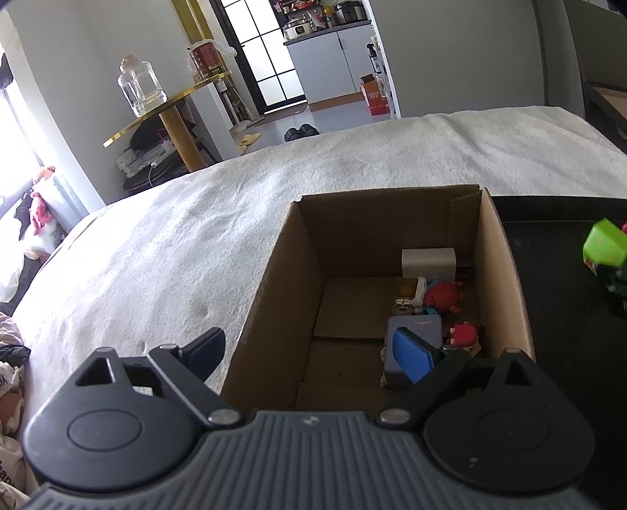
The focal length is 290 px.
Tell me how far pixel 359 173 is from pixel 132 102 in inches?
28.10

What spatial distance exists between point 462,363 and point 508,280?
7.3cm

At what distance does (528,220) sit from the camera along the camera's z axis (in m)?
0.236

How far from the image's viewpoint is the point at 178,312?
31.6cm

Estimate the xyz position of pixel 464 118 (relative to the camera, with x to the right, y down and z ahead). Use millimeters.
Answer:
(315, -283, 470)

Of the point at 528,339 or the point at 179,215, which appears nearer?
the point at 528,339

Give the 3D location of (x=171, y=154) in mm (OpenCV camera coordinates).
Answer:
(-690, -528, 1277)

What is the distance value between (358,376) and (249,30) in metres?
3.224

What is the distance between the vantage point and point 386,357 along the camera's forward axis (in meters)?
0.161

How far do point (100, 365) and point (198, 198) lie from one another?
56.4cm

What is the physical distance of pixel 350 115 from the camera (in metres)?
1.995

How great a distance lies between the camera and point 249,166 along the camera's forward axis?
24.49 inches

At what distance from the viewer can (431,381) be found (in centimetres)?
7.3

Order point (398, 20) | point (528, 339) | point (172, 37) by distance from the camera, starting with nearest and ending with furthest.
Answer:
point (528, 339), point (398, 20), point (172, 37)

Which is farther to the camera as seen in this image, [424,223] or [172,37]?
[172,37]

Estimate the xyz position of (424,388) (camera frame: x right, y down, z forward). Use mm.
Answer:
(32, 35, 69)

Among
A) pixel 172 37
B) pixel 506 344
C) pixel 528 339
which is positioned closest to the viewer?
pixel 528 339

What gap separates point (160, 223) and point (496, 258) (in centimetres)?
60.6

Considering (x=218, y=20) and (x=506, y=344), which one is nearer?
(x=506, y=344)

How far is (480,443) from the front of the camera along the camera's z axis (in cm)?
4.4

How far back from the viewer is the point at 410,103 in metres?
1.231

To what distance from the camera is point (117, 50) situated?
1.096 meters

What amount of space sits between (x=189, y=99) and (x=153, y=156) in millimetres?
366
